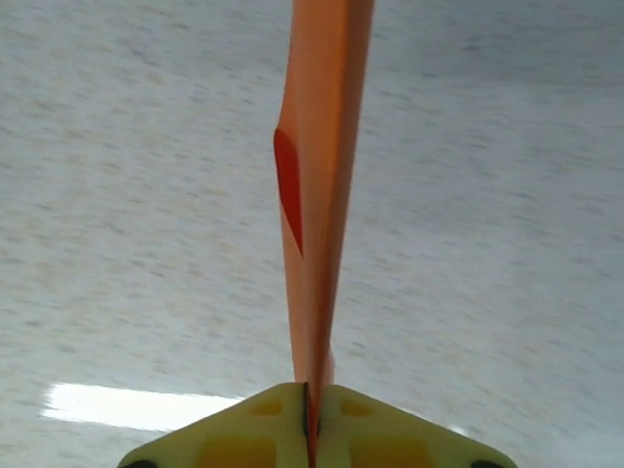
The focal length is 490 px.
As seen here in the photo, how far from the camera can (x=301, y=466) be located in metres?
0.061

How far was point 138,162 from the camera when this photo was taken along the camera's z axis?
0.262 m

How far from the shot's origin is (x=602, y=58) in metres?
0.252

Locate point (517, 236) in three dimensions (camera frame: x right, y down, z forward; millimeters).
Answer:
(110, 1, 260)

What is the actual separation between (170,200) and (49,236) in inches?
2.83

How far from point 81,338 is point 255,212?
0.121 metres

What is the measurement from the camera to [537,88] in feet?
0.832

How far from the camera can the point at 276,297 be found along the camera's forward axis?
0.872 feet

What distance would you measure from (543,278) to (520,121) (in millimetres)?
85

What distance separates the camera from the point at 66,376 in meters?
0.272

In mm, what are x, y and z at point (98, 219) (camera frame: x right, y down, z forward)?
(-117, -8, 265)

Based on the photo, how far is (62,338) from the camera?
27.1cm

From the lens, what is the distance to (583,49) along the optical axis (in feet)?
0.825

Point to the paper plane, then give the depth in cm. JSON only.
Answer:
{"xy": [328, 113], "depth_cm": 7.3}

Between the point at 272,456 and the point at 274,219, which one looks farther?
the point at 274,219

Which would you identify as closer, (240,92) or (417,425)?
(417,425)

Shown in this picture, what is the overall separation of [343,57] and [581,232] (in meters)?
0.238
